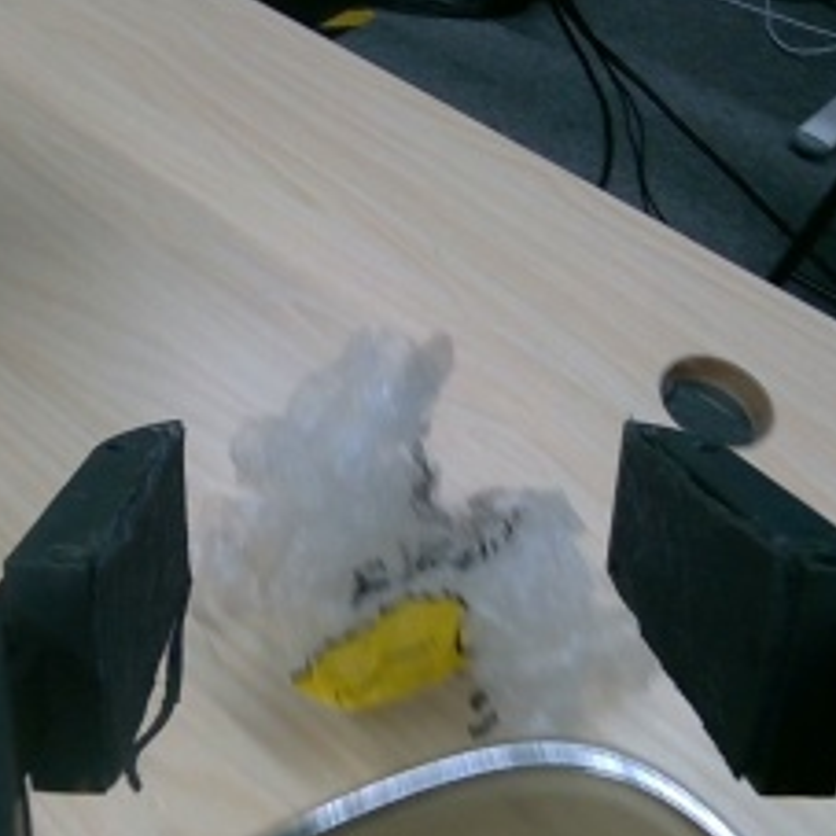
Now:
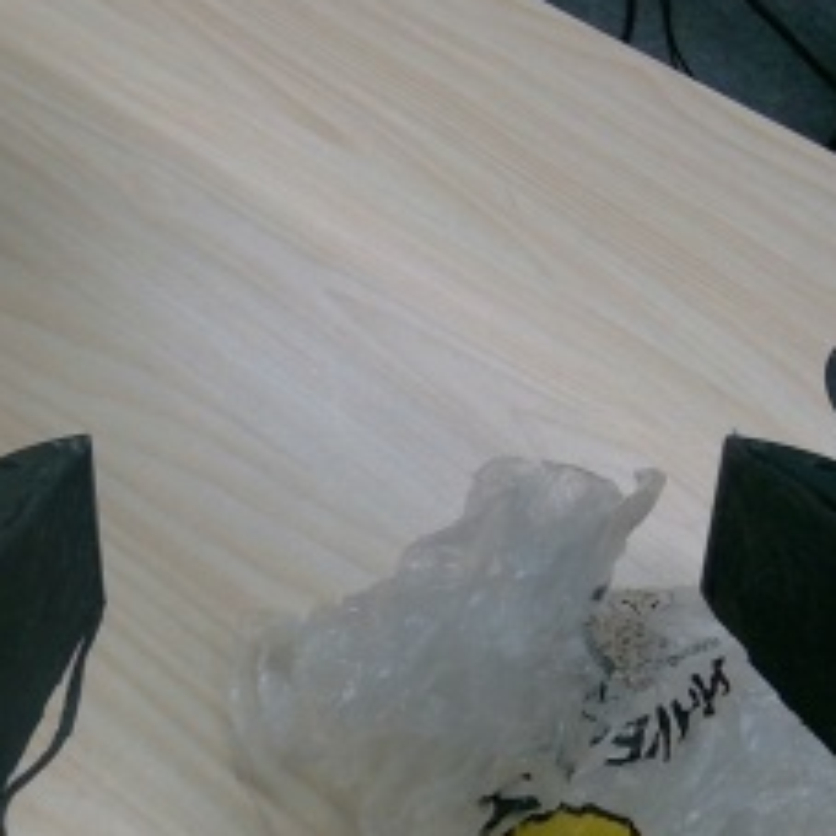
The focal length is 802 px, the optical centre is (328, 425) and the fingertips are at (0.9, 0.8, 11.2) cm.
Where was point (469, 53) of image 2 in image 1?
[418, 154]
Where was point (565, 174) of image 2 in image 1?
[480, 239]
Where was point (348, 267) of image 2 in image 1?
[311, 288]
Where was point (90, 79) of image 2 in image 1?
[133, 152]
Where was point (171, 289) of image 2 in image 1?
[179, 294]
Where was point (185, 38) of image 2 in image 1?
[206, 129]
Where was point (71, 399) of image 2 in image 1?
[98, 360]
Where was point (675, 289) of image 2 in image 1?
[553, 318]
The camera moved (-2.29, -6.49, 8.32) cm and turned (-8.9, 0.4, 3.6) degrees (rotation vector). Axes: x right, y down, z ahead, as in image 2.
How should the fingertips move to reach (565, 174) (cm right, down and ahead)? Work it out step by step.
Same point in image 1: (480, 239)
Lens distortion: small
Corrected for the turn = (480, 239) rotated by (8.9, -0.4, -3.6) degrees = (465, 92)
Shift in x = 465 - 565 = -100 px
Pixels from centre = 465 - 328 = 137 px
Depth = (focal length * move right - pixels from centre * move ahead) / shift = (802 * (-2.29) - 137 * 8.32) / (-100) = (-1836.58 - 1139.84) / (-100) = -2976.42 / (-100) = 29.8 cm
Right of the camera = (x - centre x) * depth / focal length = (565 - 328) * 29.8 / 802 = 8.8 cm
Down from the camera = (y - centre y) * depth / focal length = (174 - 425) * 29.8 / 802 = -9.3 cm
Offset = (right, down, depth) - fingertips = (8.8, -9.3, 29.8) - (0.9, 0.8, 11.2) = (7.9, -10.1, 18.6) cm
Would closing now pinch that exact spot? no
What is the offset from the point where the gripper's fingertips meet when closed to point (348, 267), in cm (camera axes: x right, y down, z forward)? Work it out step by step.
Same point in image 1: (311, 288)
Lens distortion: small
Corrected for the turn = (311, 288) rotated by (8.9, -0.4, -3.6) degrees = (292, 157)
Shift in y = 157 - 267 = -110 px
Pixels from centre = 157 - 425 = -268 px
Depth = (focal length * move down - pixels from centre * move ahead) / shift = (802 * (-6.49) - (-268) * 8.32) / (-110) = (-5204.98 - (-2229.76)) / (-110) = -2975.22 / (-110) = 27.0 cm
Right of the camera = (x - centre x) * depth / focal length = (348 - 328) * 27.0 / 802 = 0.7 cm
Down from the camera = (y - centre y) * depth / focal length = (267 - 425) * 27.0 / 802 = -5.3 cm
Offset = (right, down, depth) - fingertips = (0.7, -5.3, 27.0) - (0.9, 0.8, 11.2) = (-0.2, -6.1, 15.8) cm
Would closing now pinch that exact spot? no
